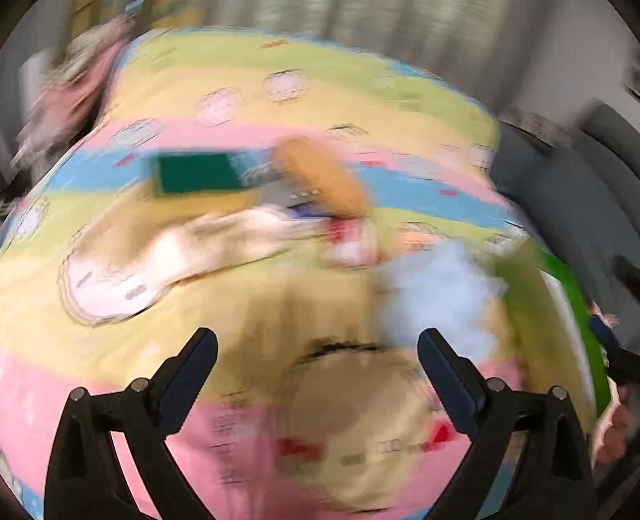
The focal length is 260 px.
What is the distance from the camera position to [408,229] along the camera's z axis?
1.153 ft

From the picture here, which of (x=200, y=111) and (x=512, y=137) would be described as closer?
(x=200, y=111)

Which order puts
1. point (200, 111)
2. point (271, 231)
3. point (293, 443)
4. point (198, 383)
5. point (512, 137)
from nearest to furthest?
point (198, 383), point (293, 443), point (271, 231), point (200, 111), point (512, 137)

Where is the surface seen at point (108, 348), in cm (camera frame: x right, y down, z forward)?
(-17.4, 7.3, 14.9)

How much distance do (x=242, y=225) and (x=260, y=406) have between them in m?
0.159

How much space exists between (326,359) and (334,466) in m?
0.089

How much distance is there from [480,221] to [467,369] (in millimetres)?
478

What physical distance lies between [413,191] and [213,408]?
442mm

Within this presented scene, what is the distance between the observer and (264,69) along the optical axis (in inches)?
16.03

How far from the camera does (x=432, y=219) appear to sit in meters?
0.387

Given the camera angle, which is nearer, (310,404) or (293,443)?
(293,443)

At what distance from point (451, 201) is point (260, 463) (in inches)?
20.24

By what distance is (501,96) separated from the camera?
893 millimetres

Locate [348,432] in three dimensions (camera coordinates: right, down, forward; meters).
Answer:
(0.021, 0.129, 0.160)

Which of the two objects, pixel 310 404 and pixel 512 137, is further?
pixel 512 137

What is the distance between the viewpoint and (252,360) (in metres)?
0.184

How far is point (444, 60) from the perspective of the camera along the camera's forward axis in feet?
2.504

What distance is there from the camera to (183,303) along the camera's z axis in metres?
0.199

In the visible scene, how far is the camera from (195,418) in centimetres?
14.1

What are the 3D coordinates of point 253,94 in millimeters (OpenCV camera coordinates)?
(-132, -331, 423)

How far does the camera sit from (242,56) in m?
0.383

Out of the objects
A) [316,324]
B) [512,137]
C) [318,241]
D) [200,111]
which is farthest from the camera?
[512,137]

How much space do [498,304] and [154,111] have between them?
2.196 ft
